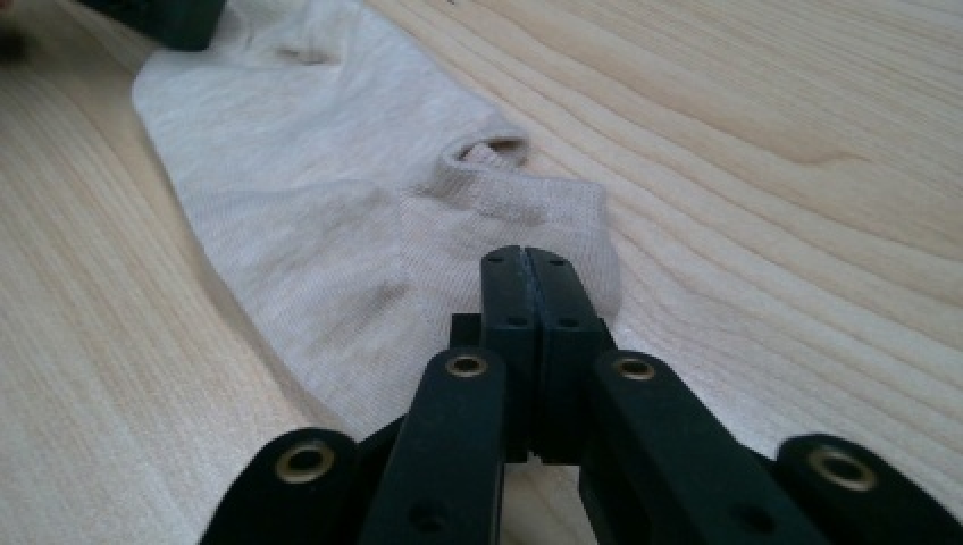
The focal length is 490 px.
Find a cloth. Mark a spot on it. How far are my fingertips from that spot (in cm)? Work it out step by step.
Where the fingertips would meet: at (519, 310), depth ≈ 11.2 cm
Cloth: at (341, 162), depth ≈ 12.7 cm
Forward = object depth − fingertip depth = 12.7 − 11.2 = 1.5 cm
Right of the fingertips ≈ -4.4 cm
Down from the fingertips ≈ -3.7 cm
Total distance = √(forward² + right² + down²) = √(1.5² + (-4.4)² + (-3.7)²) = 5.9 cm
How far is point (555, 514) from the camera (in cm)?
9.4
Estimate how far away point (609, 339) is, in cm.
8.2
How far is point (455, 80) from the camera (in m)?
0.147
